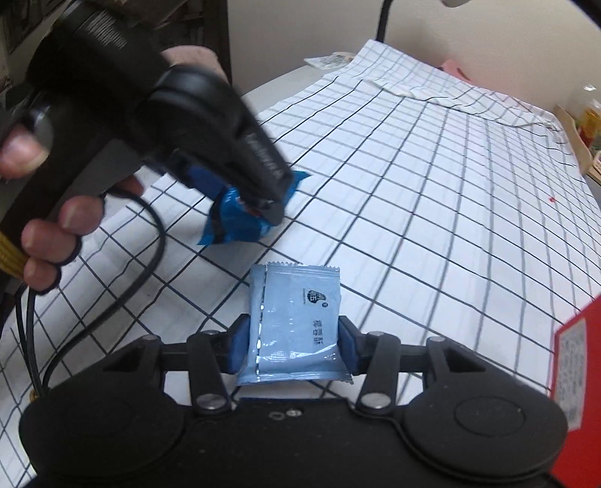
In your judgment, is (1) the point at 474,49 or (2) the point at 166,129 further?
(1) the point at 474,49

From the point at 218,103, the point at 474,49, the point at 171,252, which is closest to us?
the point at 218,103

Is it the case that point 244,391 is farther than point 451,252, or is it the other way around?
point 451,252

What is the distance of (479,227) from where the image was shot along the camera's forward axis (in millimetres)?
260

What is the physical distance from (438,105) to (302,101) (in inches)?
12.00

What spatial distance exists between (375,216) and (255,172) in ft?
0.58

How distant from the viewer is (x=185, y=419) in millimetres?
49

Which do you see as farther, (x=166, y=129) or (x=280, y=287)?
(x=280, y=287)

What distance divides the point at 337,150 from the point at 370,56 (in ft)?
1.67

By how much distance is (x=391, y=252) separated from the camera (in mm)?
235

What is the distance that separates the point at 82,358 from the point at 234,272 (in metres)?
0.15

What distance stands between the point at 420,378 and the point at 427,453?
0.484ft

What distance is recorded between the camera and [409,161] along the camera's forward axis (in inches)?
12.86

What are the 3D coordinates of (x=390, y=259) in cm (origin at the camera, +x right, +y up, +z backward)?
(8.2, -0.3, -23.0)

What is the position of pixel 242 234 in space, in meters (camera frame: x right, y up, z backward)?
(-0.036, 0.014, -0.189)

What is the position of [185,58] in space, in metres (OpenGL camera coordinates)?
(-0.374, 0.671, -0.725)

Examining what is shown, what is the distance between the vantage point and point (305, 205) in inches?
10.52

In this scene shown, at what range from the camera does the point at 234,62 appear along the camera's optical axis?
38.25 inches

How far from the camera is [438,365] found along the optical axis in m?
0.07

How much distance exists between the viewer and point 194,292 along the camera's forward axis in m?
0.21

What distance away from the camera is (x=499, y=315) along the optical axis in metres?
0.20

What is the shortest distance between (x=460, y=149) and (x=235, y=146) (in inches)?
16.08

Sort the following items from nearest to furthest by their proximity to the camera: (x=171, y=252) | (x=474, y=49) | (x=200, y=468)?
(x=200, y=468), (x=171, y=252), (x=474, y=49)
